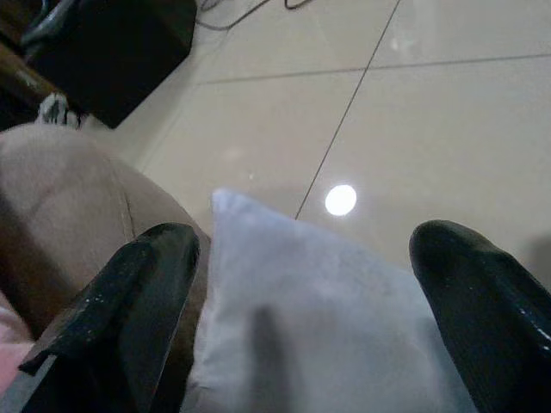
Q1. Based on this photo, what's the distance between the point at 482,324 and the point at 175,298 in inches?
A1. 2.7 inches

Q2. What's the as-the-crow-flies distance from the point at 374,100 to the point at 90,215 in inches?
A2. 22.3 inches

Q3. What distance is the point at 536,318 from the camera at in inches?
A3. 2.4 inches

